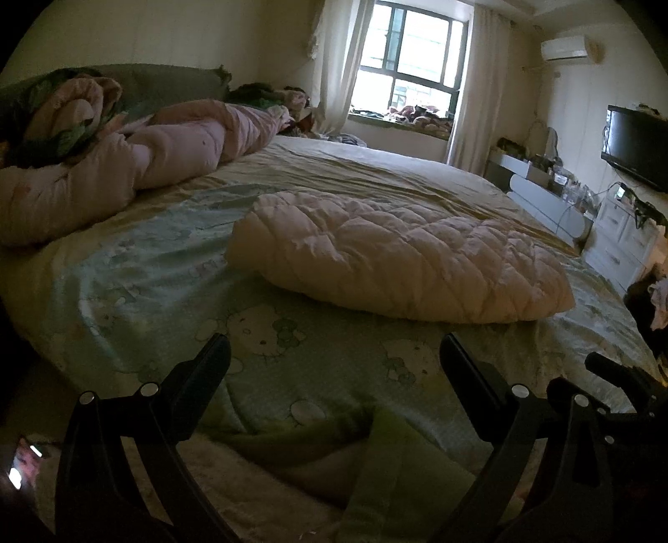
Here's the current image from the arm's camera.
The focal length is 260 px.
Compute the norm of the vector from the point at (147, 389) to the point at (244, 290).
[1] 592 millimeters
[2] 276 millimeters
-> 2
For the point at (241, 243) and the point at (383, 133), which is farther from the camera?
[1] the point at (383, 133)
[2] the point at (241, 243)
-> 1
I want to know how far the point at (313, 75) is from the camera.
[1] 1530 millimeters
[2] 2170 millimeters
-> 2
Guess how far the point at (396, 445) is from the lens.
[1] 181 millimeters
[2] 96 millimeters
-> 1
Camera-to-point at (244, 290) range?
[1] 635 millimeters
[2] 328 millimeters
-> 2
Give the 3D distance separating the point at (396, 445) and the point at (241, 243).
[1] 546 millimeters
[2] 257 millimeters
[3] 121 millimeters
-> 2
